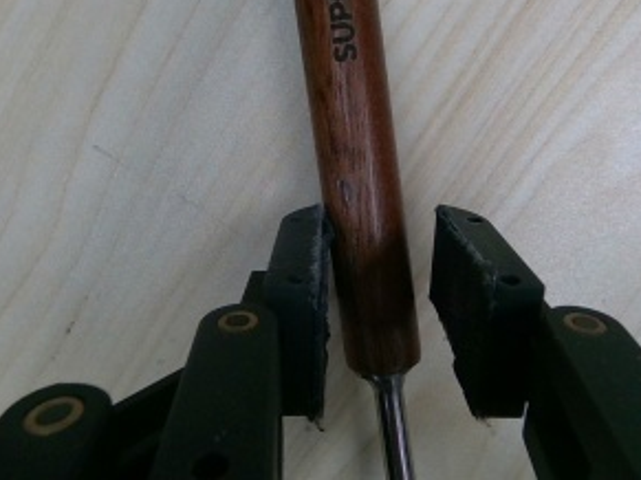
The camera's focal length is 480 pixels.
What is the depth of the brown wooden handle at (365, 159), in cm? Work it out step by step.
Actual span ≈ 1.5 cm
Edge pixels: (317, 166), (395, 156)
Span in the image = √((395 - 317)² + (166 - 156)²) = 79 px
Depth = focal length · actual span / span in the image = 480 · 1.5 / 79 = 9.1 cm
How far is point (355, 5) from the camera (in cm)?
9.4
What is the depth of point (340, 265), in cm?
9.1
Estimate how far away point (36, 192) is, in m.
0.12
